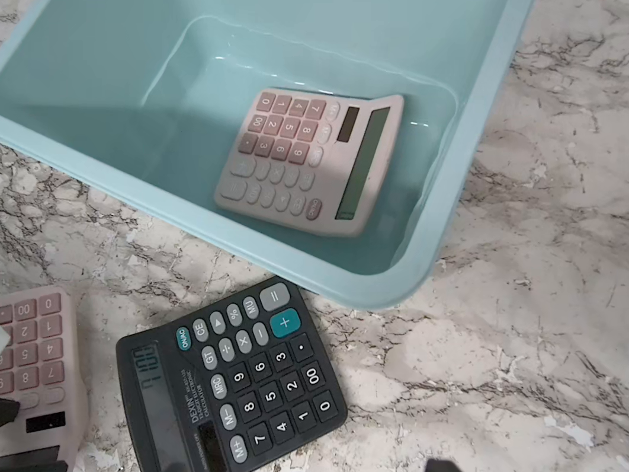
Input: I'm about to grab the black calculator at (230, 384). How wide is it in cm? Answer in a sentence.
Output: The black calculator at (230, 384) is approximately 14.8 cm in width.
Input: Tell me how far into the scene the pale calculator at (313, 147) sits, measured from the camera. Measure in cm. Answer in a sentence.
Output: From the lens, the pale calculator at (313, 147) is about 33.5 cm away.
Input: Which of the black calculator at (230, 384) and the light teal storage box at (191, 8) is at the front, depth-wise? Answer in a sentence.
Output: Of the black calculator at (230, 384) and the light teal storage box at (191, 8), the camera is closer to the black calculator.
